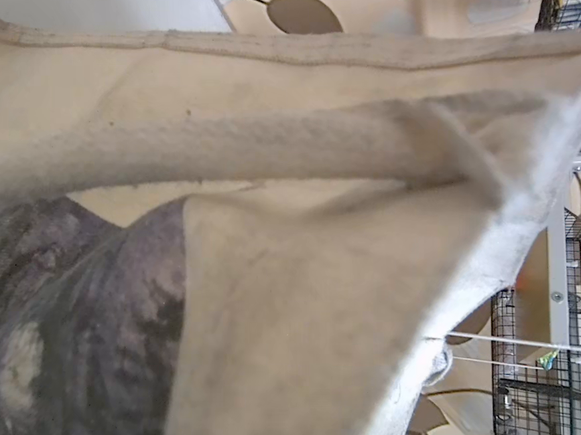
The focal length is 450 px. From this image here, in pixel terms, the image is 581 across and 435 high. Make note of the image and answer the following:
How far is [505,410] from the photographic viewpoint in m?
0.741

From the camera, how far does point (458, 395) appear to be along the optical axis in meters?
0.857

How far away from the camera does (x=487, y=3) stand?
0.614 meters

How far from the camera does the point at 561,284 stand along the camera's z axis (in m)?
0.447

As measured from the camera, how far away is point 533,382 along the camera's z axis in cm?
75.6

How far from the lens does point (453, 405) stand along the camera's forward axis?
0.855 m

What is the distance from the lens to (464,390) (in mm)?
856
